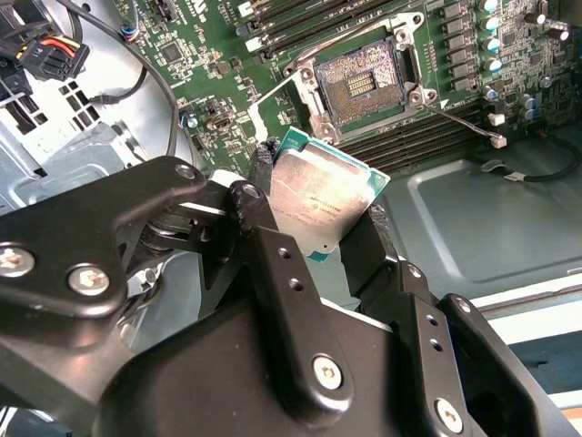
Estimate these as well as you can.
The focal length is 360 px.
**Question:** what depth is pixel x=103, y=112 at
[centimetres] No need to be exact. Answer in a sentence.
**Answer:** Pixel x=103, y=112 is at a depth of 29 centimetres.

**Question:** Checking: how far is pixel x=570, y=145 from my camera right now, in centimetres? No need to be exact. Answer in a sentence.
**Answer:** Relative to the camera, pixel x=570, y=145 sits at a depth of 26 centimetres.

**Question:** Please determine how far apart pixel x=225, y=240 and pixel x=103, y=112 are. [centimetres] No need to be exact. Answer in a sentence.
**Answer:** The distance from pixel x=225, y=240 to pixel x=103, y=112 is 24 centimetres.

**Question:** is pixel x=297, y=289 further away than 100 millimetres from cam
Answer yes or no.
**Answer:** no

